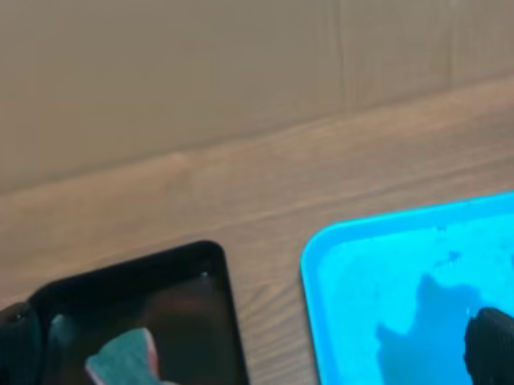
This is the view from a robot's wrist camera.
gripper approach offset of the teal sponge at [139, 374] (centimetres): 15.7
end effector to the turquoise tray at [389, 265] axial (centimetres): 24.8
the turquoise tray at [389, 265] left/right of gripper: right
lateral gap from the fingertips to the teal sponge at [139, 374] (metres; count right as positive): -0.087
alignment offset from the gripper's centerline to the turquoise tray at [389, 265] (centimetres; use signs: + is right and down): 12.1, 17.7
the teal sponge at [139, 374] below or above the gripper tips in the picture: below
